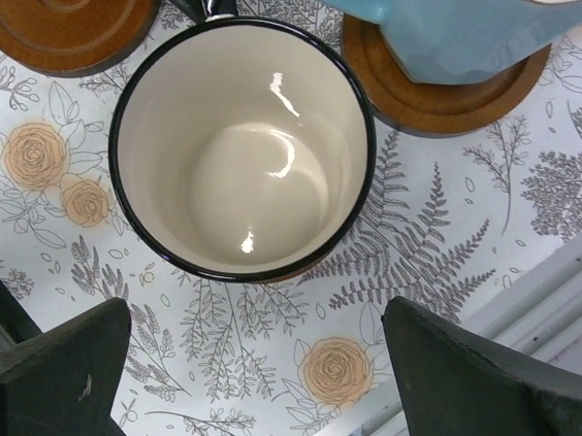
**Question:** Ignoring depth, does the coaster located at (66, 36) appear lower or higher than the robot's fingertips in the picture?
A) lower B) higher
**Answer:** B) higher

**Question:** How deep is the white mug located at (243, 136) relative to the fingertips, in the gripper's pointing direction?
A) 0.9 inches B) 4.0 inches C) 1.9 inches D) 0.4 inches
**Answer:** B) 4.0 inches

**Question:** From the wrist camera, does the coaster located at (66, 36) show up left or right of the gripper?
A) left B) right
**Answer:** A) left

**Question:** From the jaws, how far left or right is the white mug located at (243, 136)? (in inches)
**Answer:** 0.3 inches left.

